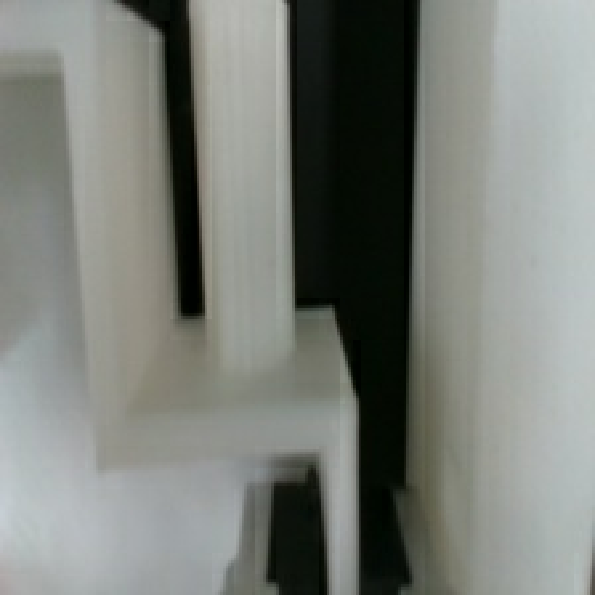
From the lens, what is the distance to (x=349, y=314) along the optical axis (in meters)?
0.084

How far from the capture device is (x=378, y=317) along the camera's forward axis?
0.277 feet
